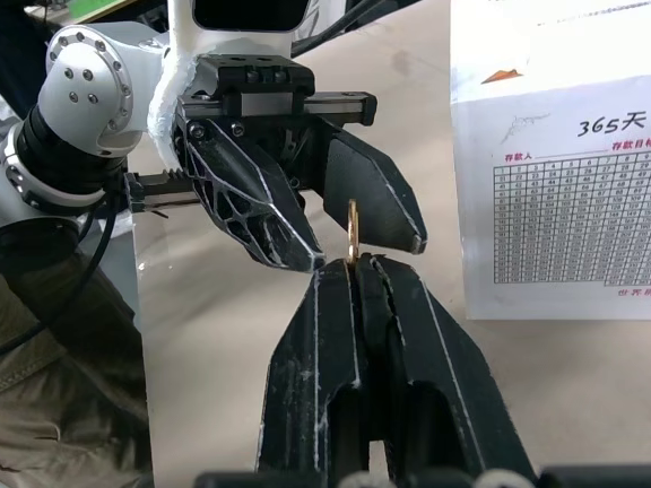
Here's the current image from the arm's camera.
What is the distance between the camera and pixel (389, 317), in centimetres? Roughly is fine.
7 cm
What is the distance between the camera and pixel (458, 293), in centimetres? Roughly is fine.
28 cm
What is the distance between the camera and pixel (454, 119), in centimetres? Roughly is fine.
19 cm
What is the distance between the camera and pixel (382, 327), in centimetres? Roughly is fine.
7 cm
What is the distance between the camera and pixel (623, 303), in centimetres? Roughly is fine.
23 cm
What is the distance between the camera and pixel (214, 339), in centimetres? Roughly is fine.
30 cm
